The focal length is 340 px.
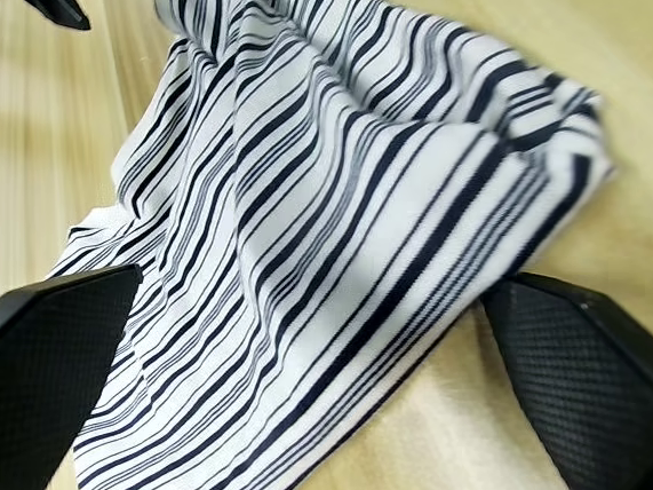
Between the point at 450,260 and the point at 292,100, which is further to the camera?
the point at 292,100

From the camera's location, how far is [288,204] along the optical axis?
12.8cm

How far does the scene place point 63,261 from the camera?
0.834 ft

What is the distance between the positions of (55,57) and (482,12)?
0.448 meters

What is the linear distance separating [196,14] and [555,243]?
0.645 feet

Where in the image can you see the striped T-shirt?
(327, 192)

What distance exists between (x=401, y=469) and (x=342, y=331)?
43mm

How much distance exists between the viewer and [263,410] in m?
0.121

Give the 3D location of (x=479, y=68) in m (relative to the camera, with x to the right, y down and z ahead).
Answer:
(0.044, -0.051, 0.103)

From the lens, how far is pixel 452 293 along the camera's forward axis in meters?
0.091

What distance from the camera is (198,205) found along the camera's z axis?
17.1 cm

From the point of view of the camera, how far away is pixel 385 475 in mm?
101

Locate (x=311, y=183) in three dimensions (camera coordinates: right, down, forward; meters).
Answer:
(-0.005, -0.022, 0.125)

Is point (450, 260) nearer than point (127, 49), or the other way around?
point (450, 260)

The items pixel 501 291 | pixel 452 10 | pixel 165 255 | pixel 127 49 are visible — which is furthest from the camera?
pixel 127 49

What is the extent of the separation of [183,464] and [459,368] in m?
0.124

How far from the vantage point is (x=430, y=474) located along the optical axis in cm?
9.4

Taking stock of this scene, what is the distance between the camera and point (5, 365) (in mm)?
50
